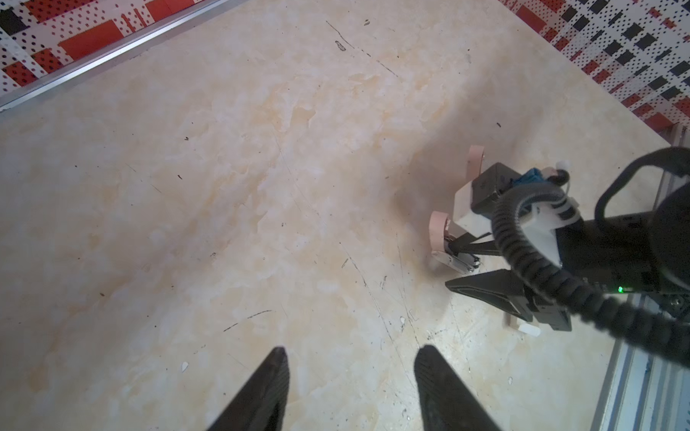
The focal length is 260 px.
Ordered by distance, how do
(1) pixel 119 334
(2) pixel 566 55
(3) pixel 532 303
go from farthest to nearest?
(2) pixel 566 55 → (1) pixel 119 334 → (3) pixel 532 303

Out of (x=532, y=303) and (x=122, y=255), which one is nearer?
(x=532, y=303)

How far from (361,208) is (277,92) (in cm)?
19.2

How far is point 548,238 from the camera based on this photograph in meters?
0.204

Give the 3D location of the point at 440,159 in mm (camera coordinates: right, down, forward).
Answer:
(141, -77, 378)

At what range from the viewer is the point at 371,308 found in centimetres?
29.6

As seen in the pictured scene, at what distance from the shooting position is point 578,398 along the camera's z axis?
30.4cm

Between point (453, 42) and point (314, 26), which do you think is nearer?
point (314, 26)

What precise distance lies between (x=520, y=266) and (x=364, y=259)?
22.9 centimetres

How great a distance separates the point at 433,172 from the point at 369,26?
0.869 ft

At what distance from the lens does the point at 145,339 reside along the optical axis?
0.252 m

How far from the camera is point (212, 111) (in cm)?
33.8

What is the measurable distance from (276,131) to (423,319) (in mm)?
287

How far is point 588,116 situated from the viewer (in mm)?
469

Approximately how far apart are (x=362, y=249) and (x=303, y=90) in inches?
8.99

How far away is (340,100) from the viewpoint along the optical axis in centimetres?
37.9

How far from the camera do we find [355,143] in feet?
1.183

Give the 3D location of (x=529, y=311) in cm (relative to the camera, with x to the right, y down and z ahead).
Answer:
(16.3, 7.9, 22.3)

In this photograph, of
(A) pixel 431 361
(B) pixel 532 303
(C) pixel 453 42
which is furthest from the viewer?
(C) pixel 453 42

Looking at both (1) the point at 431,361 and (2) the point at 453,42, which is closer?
(1) the point at 431,361

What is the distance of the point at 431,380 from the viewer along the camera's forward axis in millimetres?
80

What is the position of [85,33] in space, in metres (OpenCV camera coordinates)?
(-0.336, -0.221, 0.347)

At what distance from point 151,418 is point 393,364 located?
229 millimetres
